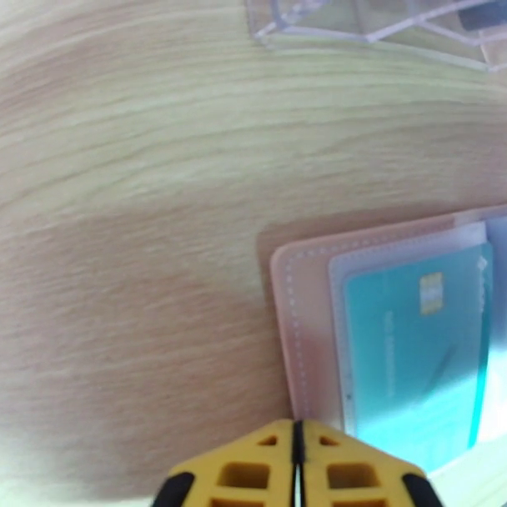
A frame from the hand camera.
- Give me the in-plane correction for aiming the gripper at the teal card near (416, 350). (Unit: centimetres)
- Right 3.4 cm, then up 1.7 cm.
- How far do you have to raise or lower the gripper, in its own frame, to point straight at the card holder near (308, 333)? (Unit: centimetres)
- Up 2.6 cm.
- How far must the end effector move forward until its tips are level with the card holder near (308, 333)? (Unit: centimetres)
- 1.3 cm.
